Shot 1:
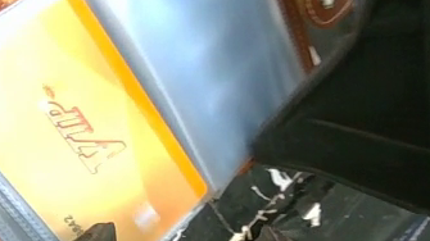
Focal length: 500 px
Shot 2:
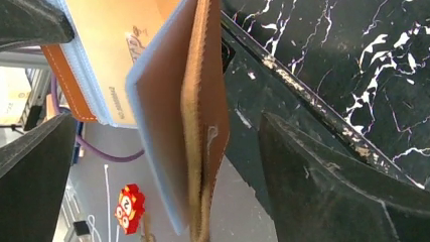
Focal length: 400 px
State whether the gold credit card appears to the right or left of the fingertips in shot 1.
Left
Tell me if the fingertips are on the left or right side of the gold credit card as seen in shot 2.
Right
